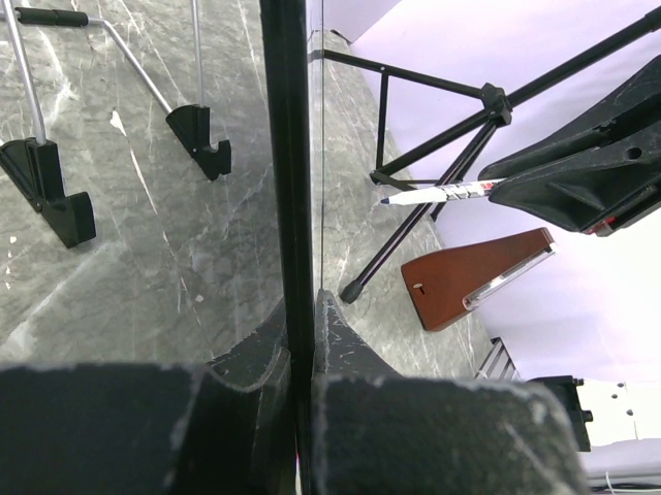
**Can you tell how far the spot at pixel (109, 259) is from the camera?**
28.1 cm.

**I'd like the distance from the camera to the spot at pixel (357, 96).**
77.9 cm.

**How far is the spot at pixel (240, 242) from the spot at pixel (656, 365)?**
74.5 cm.

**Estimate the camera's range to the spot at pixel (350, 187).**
60.1 cm.

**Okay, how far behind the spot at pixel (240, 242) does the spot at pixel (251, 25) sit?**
19.0 cm.

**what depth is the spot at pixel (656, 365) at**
68.9 cm.

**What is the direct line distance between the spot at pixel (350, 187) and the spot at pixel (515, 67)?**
40.8 cm.

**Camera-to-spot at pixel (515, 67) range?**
72.6 cm.

